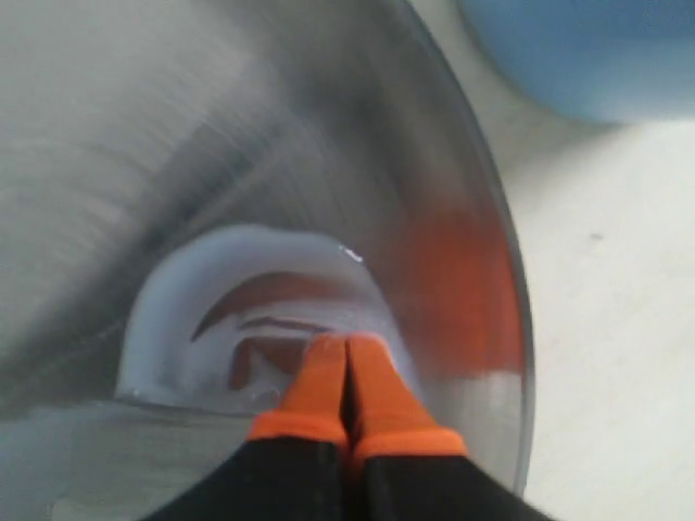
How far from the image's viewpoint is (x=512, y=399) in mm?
133

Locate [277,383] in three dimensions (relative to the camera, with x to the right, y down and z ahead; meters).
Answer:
(-0.015, 0.032, 0.118)

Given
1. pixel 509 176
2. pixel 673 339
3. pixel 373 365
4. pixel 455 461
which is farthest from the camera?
pixel 673 339

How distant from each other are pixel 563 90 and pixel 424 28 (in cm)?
3.1

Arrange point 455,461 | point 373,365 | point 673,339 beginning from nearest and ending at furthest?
point 455,461, point 373,365, point 673,339

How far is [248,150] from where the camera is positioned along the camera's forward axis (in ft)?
0.348

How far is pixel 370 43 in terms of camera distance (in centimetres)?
10.7

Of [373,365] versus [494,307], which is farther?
[494,307]

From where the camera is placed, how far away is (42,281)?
0.102m

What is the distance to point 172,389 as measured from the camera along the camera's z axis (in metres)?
0.112

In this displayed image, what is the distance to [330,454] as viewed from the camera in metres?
0.073

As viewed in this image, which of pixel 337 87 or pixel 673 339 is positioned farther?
pixel 673 339

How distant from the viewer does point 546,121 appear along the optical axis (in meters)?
0.123

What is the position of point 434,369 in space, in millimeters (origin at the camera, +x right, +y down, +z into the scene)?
(21, 31, 126)

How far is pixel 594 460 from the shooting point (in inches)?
5.75

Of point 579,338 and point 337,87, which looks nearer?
point 337,87

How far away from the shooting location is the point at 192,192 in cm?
10.5

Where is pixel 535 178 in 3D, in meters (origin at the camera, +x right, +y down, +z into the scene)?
(0.045, -0.014, 0.126)

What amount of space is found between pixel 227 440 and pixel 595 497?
0.339 ft

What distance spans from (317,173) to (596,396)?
9.6cm

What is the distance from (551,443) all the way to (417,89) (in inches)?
3.85

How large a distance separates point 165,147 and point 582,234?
0.098 metres
